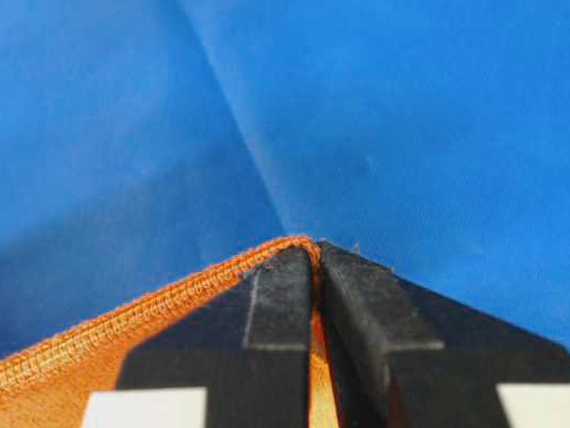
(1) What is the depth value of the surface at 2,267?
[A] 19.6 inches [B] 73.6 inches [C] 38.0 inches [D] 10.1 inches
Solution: D
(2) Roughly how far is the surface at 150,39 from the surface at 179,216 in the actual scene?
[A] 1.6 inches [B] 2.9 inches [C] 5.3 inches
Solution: B
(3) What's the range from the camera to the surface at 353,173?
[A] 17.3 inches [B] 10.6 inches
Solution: B
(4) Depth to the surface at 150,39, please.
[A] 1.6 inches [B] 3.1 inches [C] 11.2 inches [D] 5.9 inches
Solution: C
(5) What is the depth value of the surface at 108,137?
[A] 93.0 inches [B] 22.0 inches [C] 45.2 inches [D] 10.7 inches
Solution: D
